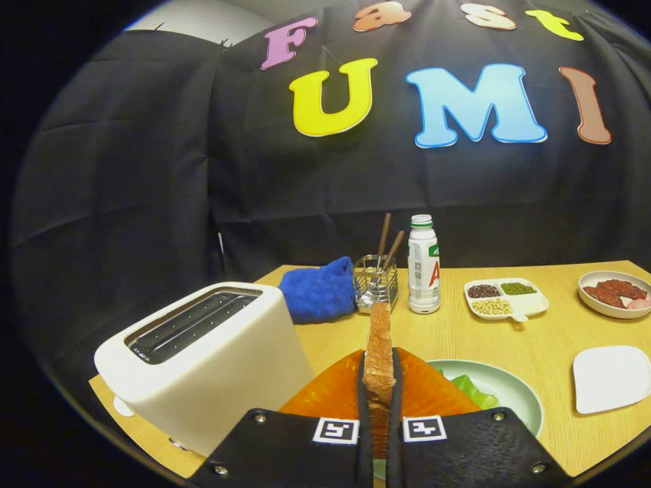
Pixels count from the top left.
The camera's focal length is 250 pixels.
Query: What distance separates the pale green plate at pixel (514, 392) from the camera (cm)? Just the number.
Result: 18.3
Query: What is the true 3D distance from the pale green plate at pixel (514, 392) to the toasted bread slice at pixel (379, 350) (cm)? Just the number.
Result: 23.5
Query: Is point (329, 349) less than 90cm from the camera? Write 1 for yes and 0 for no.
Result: 1
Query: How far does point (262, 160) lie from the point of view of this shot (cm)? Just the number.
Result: 82.4
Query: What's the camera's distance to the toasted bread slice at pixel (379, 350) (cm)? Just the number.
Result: 12.2
